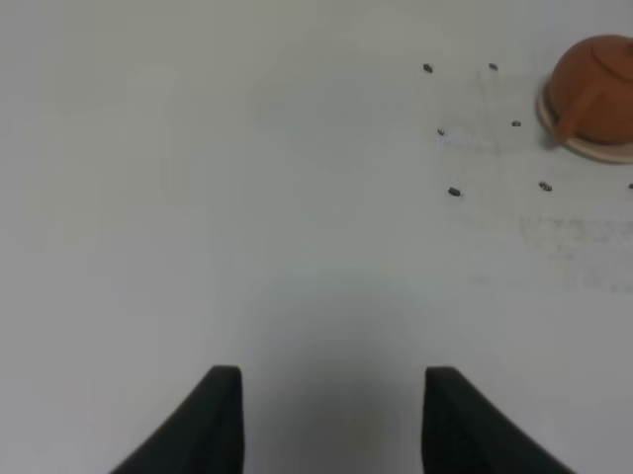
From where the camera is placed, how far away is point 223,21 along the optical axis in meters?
0.547

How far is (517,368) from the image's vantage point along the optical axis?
1.230 feet

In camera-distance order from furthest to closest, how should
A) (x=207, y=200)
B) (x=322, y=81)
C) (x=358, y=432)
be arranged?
(x=322, y=81) > (x=207, y=200) > (x=358, y=432)

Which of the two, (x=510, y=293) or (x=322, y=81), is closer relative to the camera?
(x=510, y=293)

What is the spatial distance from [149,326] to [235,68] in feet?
0.808

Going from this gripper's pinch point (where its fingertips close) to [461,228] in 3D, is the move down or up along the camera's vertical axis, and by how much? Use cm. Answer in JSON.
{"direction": "up", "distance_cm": 3.9}

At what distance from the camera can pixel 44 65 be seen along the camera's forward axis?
501mm

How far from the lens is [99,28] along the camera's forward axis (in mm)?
529

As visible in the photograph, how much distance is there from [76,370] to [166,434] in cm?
29.0

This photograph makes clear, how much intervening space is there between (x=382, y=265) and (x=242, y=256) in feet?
0.313

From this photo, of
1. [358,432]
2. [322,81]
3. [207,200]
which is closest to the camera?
[358,432]

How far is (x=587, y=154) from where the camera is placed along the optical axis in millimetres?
471

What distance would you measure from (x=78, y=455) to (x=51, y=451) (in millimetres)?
15

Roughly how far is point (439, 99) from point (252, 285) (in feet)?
0.772

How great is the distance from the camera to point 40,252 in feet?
1.310

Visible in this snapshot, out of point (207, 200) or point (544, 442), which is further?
point (207, 200)

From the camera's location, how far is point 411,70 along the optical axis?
0.524m

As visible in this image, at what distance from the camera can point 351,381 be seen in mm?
365

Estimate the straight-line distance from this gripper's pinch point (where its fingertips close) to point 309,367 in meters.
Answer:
0.249

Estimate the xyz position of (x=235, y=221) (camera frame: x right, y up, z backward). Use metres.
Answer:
(-0.061, 0.013, -0.422)

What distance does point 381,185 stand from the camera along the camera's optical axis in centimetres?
45.3

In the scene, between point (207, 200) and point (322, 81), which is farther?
point (322, 81)

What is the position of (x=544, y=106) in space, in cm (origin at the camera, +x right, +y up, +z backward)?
(18.1, 11.0, -49.2)

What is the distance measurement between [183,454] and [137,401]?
0.280m

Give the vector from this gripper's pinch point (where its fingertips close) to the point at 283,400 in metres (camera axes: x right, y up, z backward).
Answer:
(-0.026, -0.064, -0.231)

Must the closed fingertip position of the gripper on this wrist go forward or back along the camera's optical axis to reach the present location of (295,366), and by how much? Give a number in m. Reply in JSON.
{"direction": "forward", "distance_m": 0.243}

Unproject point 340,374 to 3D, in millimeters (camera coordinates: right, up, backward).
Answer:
(11, -82, -367)
